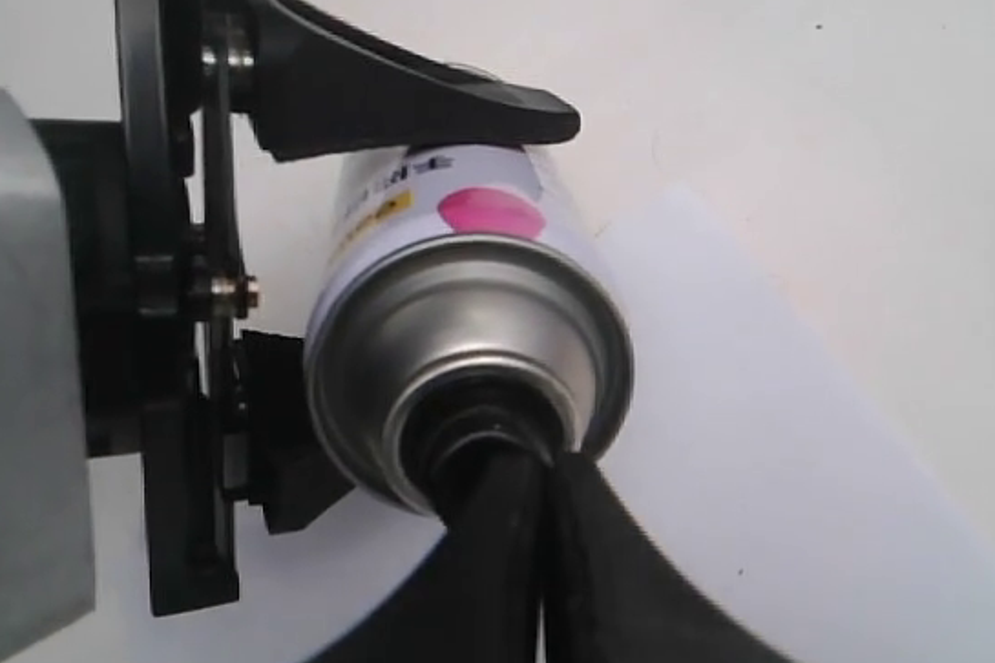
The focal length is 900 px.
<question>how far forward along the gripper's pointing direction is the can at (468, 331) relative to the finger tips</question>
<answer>0.031 metres.</answer>
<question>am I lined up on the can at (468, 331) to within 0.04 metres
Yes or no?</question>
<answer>Yes.</answer>
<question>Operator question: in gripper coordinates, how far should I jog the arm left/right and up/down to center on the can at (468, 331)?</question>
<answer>0.011 metres left; 0.021 metres up.</answer>
